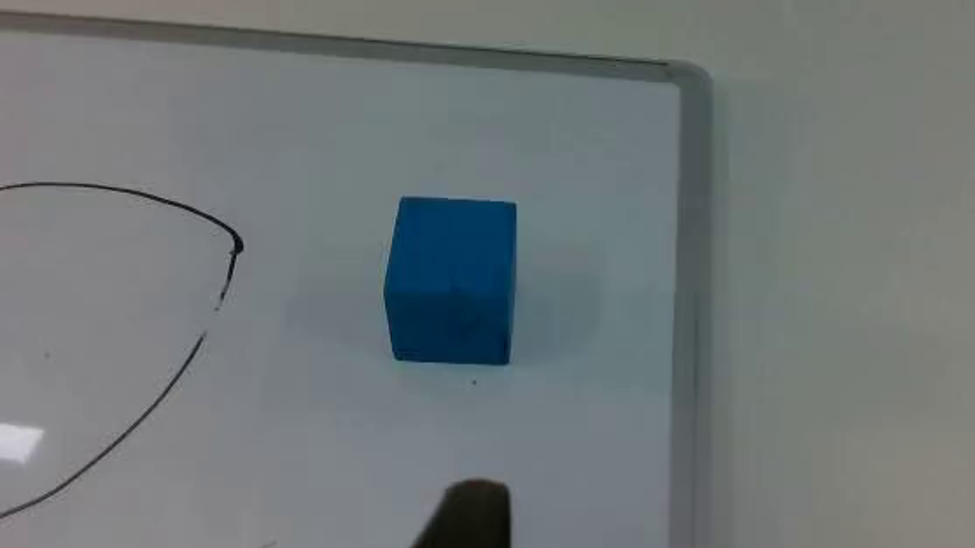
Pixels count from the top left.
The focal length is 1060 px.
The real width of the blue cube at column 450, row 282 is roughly 2 in.
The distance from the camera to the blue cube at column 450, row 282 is 16 in.
